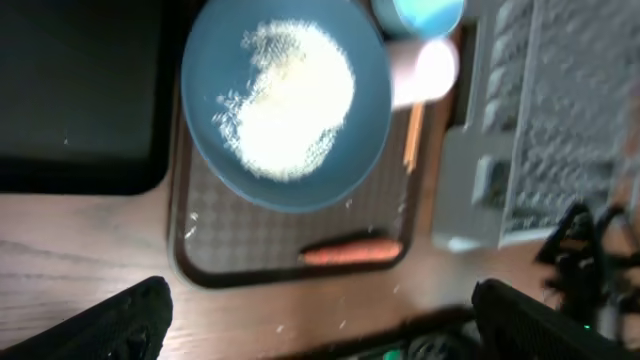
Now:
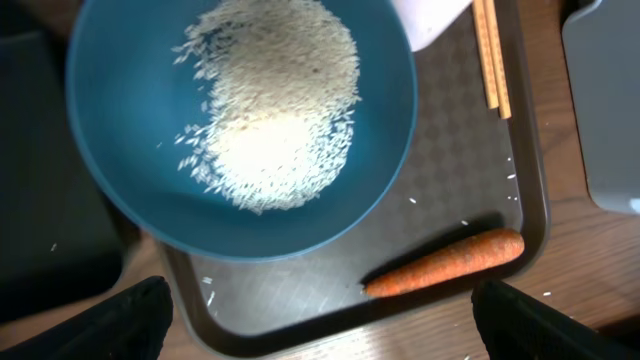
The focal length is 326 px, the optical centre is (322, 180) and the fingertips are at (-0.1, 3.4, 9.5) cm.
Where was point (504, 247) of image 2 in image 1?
[390, 247]
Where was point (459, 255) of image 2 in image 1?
[367, 246]
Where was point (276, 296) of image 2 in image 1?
[239, 245]
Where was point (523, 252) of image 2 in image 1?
[398, 254]
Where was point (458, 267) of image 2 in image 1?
[364, 253]
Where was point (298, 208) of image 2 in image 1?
[284, 184]
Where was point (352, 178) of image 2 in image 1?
[323, 176]
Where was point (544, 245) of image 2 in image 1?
[408, 254]
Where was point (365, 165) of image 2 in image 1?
[334, 170]
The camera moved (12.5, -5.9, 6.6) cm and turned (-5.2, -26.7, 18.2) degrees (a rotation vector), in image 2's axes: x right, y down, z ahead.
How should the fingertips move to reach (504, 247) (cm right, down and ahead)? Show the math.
Same point in image 1: (390, 247)
Lens distortion: small
Without the rotation = (390, 247) rotated by (5.2, 26.7, -18.2) degrees = (595, 171)
Shift in x = 595 - 504 = 91 px
Pixels from centre = 595 - 322 = 273 px
Depth = (focal length * move right - pixels from centre * move ahead) / shift = (326 * 12.5 - 273 * 6.6) / 91 = (4075 - 1801.8) / 91 = 2273.2 / 91 = 25.0 cm
Right of the camera = (x - centre x) * depth / focal length = (504 - 322) * 25.0 / 326 = 14.0 cm
Down from the camera = (y - centre y) * depth / focal length = (247 - 180) * 25.0 / 326 = 5.1 cm
From the fingertips = (right, down, depth) - fingertips = (14.0, 5.1, 25.0) - (-0.1, 3.4, 9.5) = (14.1, 1.7, 15.5) cm
Between the fingers? no
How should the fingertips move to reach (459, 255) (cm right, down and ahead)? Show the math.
Same point in image 1: (367, 246)
Lens distortion: small
Without the rotation = (367, 246) rotated by (5.2, 26.7, -18.2) degrees = (561, 178)
Shift in x = 561 - 459 = 102 px
Pixels from centre = 561 - 322 = 239 px
Depth = (focal length * move right - pixels from centre * move ahead) / shift = (326 * 12.5 - 239 * 6.6) / 102 = (4075 - 1577.4) / 102 = 2497.6 / 102 = 24.5 cm
Right of the camera = (x - centre x) * depth / focal length = (459 - 322) * 24.5 / 326 = 10.3 cm
Down from the camera = (y - centre y) * depth / focal length = (255 - 180) * 24.5 / 326 = 5.6 cm
From the fingertips = (right, down, depth) - fingertips = (10.3, 5.6, 24.5) - (-0.1, 3.4, 9.5) = (10.4, 2.2, 15.0) cm
Between the fingers? no
